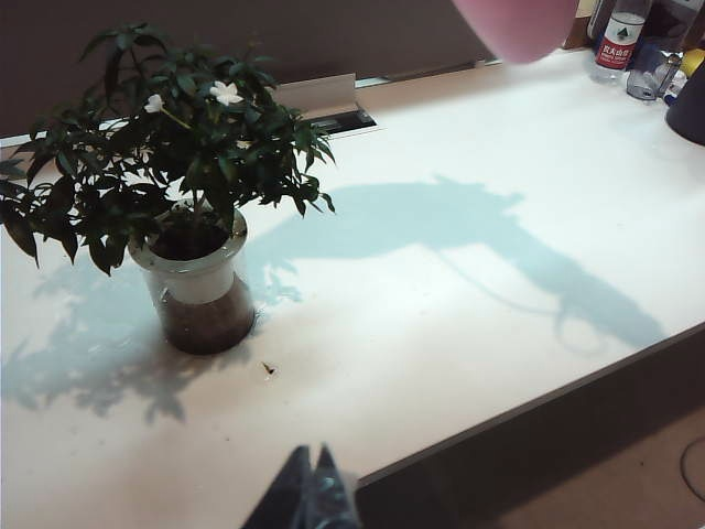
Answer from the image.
the plant seen at (177, 144) distance from viewpoint ... 36 cm
the spot at (481, 46)/the spot at (440, 251) farther from lens ... The spot at (481, 46)
depth reading for the spot at (631, 96) ... 105 cm
front-most of the spot at (223, 53), the spot at (400, 503) ... The spot at (223, 53)
Euclidean distance the spot at (223, 53) to the plant seen at (177, 144) ... 54 cm
the spot at (598, 88) depth value ... 107 cm
Distance (the spot at (481, 46), the spot at (568, 104)) ... 22 cm
